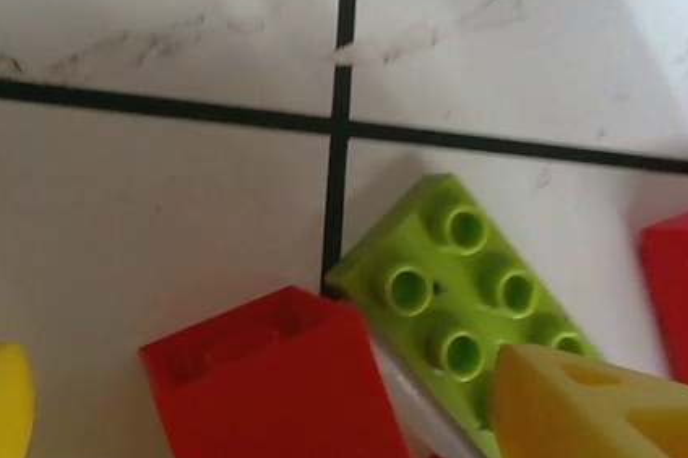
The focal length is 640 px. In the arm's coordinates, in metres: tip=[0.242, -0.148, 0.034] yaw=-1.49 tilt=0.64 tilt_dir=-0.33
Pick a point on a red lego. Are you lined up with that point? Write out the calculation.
Red lego: at (276, 413)
Spot straight below the gripper: (259, 374)
Gap right in the picture: about 0.002 m
Gap up in the picture: about -0.005 m
Picture right, in the arm's axes = (cos(yaw), sin(yaw)) = (cos(-1.49), sin(-1.49)) = (0.081, -0.997)
Picture up, in the arm's axes = (-sin(yaw), cos(yaw)) = (0.997, 0.081)
Move = gap right * picture right + gap up * picture up = 0.002 * (0.081, -0.997) + (-0.005) * (0.997, 0.081) = (-0.005, -0.002) m
New position = tip + move = (0.242, -0.148) + (-0.005, -0.002) = (0.237, -0.150) m
Distance to move = sqrt((-0.005)^2 + (-0.002)^2) = 0.005 m
Lined up (within 0.02 m)? 0.005 < 0.02, so yes
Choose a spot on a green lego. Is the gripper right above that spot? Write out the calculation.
Green lego: at (435, 278)
Spot straight below the gripper: (259, 374)
Gap right in the picture: about 0.039 m
Gap up in the picture: about 0.011 m
Picture right, in the arm's axes = (cos(yaw), sin(yaw)) = (cos(-1.49), sin(-1.49)) = (0.081, -0.997)
Picture up, in the arm's axes = (-sin(yaw), cos(yaw)) = (0.997, 0.081)
Move = gap right * picture right + gap up * picture up = 0.039 * (0.081, -0.997) + 0.011 * (0.997, 0.081) = (0.014, -0.038) m
New position = tip + move = (0.242, -0.148) + (0.014, -0.038) = (0.256, -0.186) m
Distance to move = sqrt(0.014^2 + (-0.038)^2) = 0.040 m
Lined up (within 0.02 m)? 0.040 >= 0.02, so no
